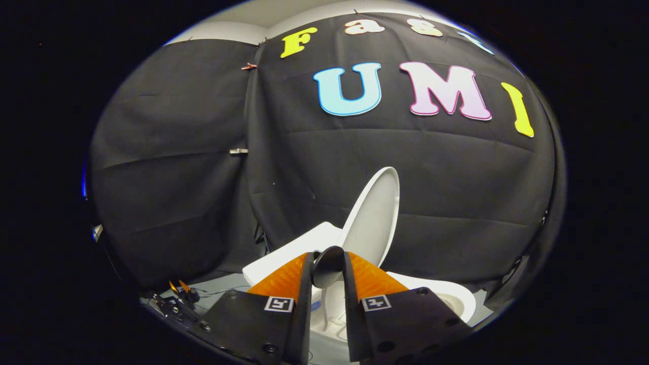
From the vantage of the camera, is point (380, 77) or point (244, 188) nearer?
point (380, 77)

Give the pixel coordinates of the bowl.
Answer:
(456, 299)

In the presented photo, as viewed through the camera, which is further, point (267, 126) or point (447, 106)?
point (267, 126)

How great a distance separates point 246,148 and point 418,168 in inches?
43.45

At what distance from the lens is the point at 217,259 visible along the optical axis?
93.8cm

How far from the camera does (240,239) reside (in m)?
1.132

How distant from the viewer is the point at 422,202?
0.644 m

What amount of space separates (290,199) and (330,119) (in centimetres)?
62.0

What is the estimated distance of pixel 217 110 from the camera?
0.775 metres

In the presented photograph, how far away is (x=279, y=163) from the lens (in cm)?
103.8

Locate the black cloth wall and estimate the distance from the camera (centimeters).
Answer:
(203,177), 81.6 centimeters

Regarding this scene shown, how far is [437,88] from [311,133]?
0.694 metres

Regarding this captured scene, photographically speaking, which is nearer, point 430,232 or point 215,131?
point 430,232

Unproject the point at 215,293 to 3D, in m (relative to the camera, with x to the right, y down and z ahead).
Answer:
(-0.831, 0.876, 0.744)

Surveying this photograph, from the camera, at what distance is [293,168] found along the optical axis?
97.9 cm

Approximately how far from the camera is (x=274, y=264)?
370 millimetres

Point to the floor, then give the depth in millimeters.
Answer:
(222,284), 873 millimeters

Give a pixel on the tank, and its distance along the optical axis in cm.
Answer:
(289, 251), 43.3 cm

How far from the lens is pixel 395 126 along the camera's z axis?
62.4 cm

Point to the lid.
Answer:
[372,218]

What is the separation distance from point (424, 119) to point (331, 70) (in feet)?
1.876

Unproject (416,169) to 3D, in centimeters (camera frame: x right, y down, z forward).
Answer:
(36.5, -9.7, 62.7)
